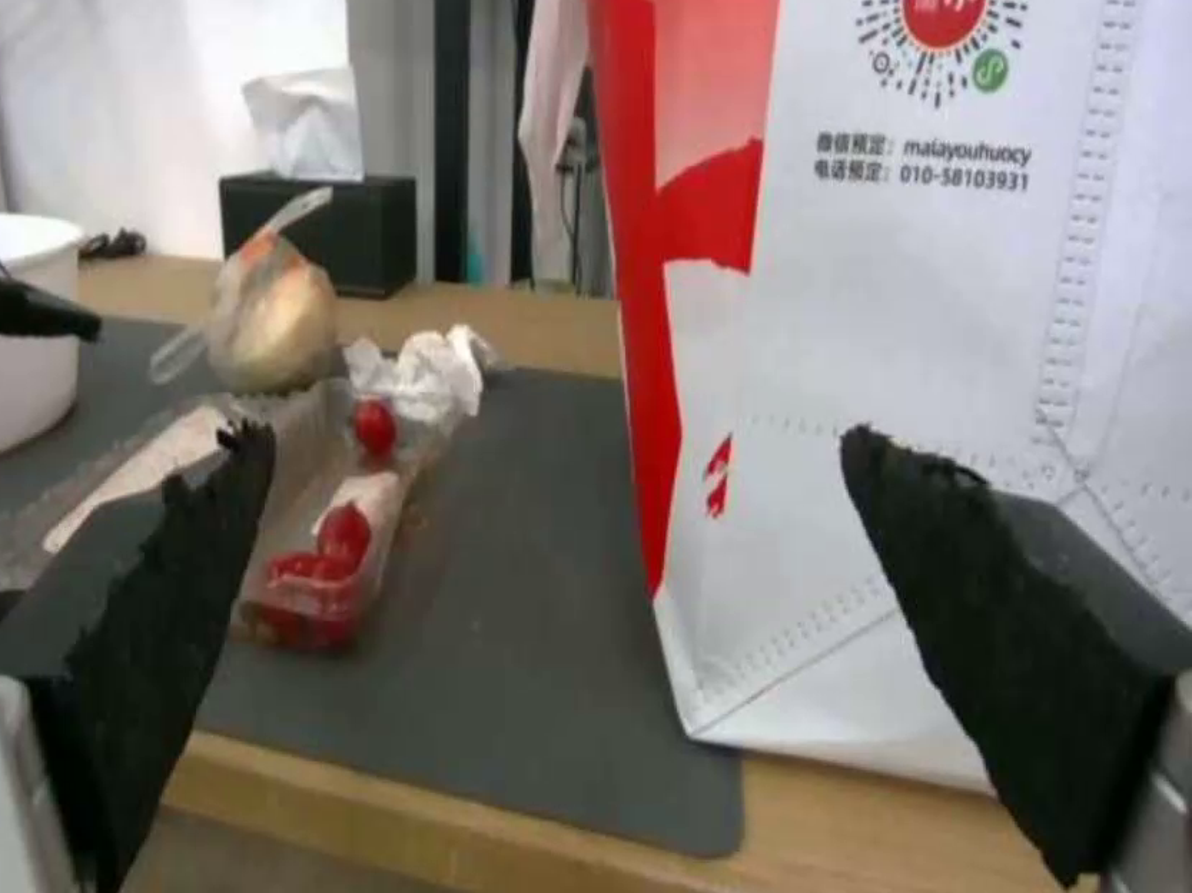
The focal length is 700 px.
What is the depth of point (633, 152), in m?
0.272
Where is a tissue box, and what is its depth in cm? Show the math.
Pixel: (359, 236)
Endpoints: (222, 231), (415, 238)
Apparent size = √((415 − 222)² + (238 − 231)²) = 193 px
Real size ≈ 22.7 cm
Depth = focal length × real size / apparent size = 700 × 22.7 / 193 = 82.3 cm
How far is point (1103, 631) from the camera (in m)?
0.076
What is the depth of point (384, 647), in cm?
30.3
